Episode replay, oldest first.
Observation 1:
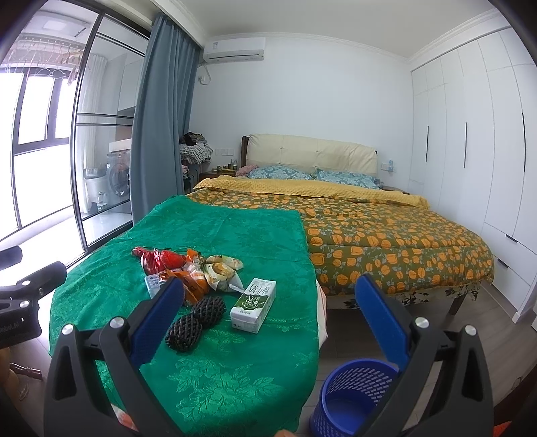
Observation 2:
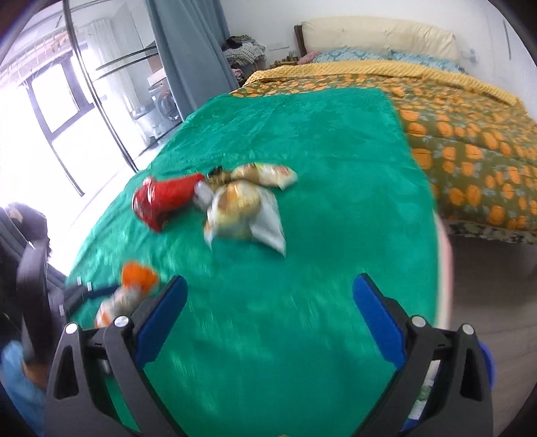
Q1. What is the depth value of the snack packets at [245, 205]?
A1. 0.19 meters

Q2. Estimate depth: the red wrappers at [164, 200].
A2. 0.26 meters

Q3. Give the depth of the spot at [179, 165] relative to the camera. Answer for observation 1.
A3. 2.13 meters

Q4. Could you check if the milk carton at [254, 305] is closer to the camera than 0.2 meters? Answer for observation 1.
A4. no

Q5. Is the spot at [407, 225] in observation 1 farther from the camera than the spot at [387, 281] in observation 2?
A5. yes

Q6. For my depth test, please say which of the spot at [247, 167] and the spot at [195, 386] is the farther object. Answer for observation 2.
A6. the spot at [247, 167]

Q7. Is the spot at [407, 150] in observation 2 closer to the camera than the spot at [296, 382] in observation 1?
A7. no

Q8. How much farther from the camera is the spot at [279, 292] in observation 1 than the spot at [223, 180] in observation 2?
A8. 0.14 meters

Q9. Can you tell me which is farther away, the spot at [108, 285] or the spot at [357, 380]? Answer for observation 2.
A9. the spot at [108, 285]

